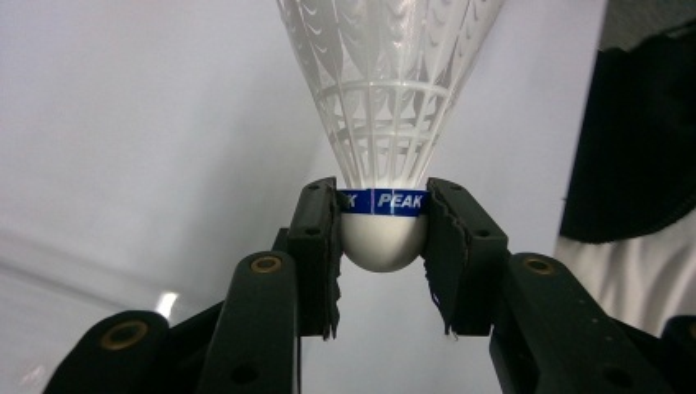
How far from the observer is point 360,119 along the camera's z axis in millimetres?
88

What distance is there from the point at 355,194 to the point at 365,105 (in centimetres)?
2.3

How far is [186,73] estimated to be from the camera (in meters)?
0.27

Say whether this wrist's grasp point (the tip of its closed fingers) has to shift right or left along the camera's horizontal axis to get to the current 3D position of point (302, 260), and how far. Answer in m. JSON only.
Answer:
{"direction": "left", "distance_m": 0.019}

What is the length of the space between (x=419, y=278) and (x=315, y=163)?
11.1 centimetres

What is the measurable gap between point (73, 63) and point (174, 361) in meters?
0.30

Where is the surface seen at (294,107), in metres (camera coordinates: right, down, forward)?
(-0.040, -0.068, 0.269)

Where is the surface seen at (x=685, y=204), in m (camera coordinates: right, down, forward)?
(0.216, 0.004, 0.226)

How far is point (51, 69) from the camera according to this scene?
0.868 feet

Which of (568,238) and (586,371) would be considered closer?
(586,371)

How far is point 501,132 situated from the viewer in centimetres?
27.3

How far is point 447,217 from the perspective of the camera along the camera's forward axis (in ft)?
0.28

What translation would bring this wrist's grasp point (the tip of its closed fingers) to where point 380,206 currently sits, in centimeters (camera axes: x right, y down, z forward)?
(-0.1, -0.5, -2.1)

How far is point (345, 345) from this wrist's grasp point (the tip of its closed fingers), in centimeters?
15.9

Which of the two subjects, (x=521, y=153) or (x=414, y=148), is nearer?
(x=414, y=148)

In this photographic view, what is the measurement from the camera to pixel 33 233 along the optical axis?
24.4 cm

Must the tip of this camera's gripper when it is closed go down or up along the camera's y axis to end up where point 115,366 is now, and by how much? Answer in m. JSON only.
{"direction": "down", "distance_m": 0.017}

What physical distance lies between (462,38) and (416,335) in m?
0.21

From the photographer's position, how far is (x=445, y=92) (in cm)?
8.6

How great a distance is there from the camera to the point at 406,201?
93mm

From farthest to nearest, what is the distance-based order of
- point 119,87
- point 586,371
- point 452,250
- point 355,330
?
point 119,87 → point 355,330 → point 452,250 → point 586,371

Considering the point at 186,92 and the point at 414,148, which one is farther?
the point at 186,92

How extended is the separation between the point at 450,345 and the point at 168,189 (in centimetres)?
22.6

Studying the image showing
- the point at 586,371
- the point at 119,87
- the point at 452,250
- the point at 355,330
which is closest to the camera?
the point at 586,371

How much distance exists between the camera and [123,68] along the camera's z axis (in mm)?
267

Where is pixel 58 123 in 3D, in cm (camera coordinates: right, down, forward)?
(-21.2, -5.4, 25.8)

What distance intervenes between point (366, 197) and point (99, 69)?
0.907 ft
